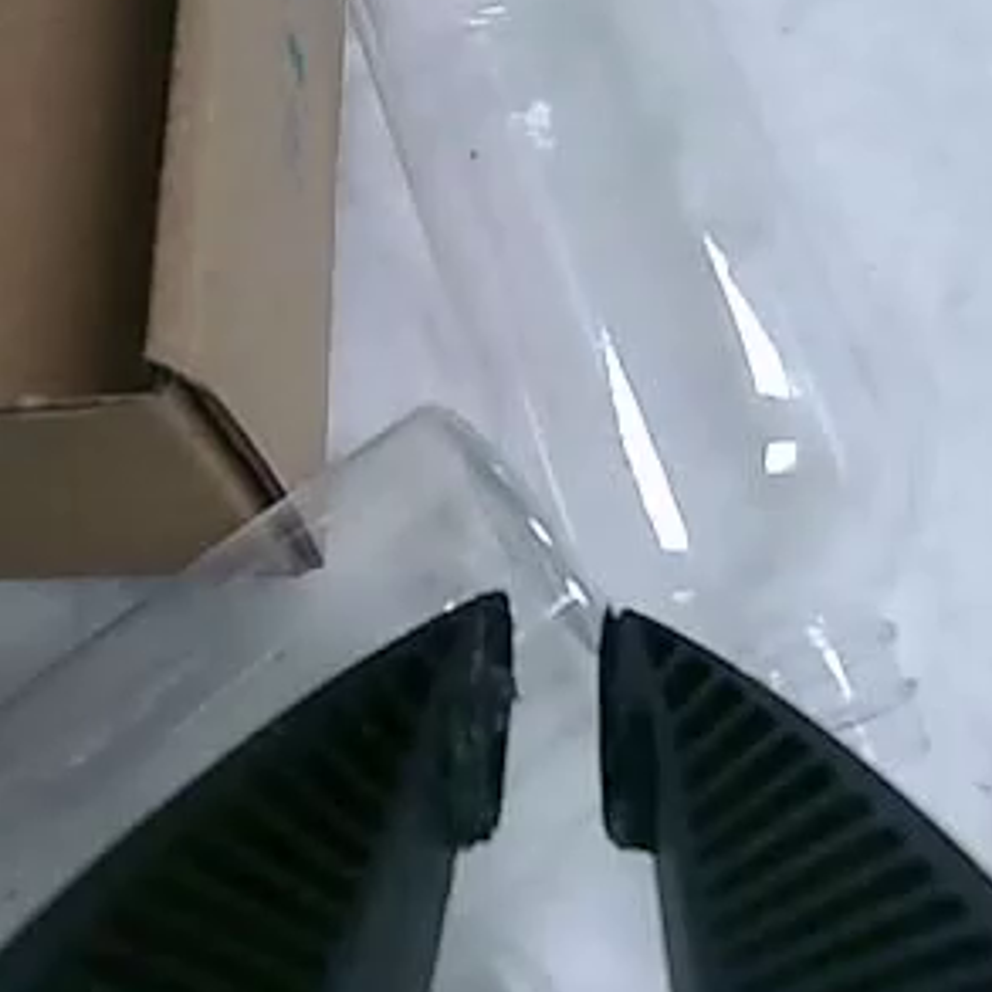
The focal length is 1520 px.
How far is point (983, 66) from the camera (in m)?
0.202
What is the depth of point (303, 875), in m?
0.103
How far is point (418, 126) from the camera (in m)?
0.200
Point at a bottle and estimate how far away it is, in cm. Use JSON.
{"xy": [634, 272], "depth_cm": 19.1}
